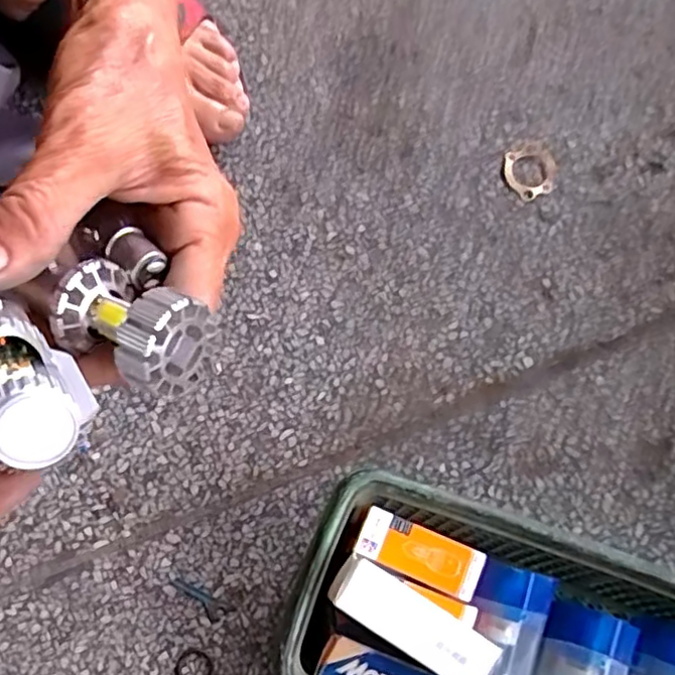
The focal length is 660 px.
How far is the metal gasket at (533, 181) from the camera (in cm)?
43.5
